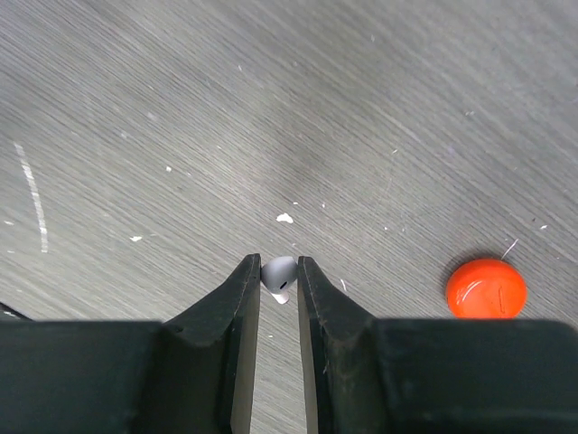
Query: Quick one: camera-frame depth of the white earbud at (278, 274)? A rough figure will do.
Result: 15 cm
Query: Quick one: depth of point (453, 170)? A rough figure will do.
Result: 22 cm
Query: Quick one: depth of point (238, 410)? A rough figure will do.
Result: 7 cm
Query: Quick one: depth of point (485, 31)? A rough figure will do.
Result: 20 cm
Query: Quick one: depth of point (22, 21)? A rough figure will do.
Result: 21 cm
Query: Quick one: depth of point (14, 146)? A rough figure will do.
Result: 23 cm
